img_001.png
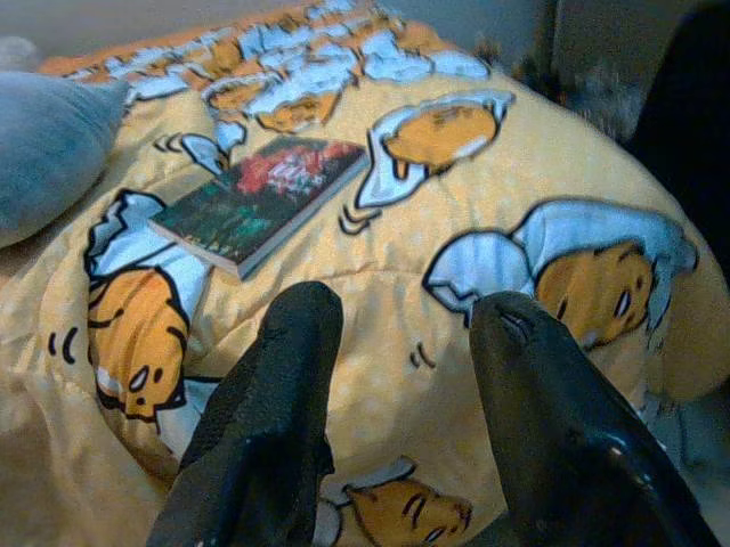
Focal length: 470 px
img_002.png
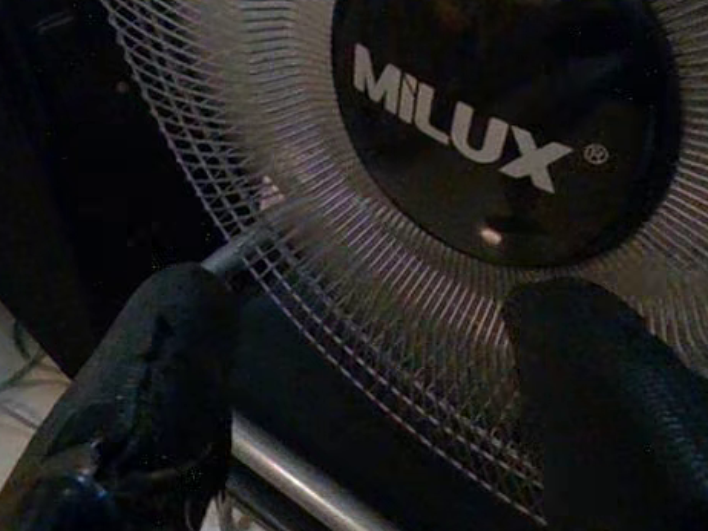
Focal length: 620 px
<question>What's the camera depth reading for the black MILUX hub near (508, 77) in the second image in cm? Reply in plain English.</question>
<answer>Close to 13.7 centimeters.</answer>
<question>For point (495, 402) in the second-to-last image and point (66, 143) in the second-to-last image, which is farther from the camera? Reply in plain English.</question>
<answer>Point (66, 143) in the second-to-last image, by depth.</answer>
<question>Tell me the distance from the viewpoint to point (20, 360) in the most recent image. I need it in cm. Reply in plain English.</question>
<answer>Point (20, 360) in the most recent image sits about 85.2 centimeters away.</answer>
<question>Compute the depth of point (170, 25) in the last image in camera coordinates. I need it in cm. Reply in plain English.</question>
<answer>Roughly 26.5 centimeters.</answer>
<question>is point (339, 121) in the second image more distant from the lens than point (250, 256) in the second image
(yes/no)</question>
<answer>no</answer>
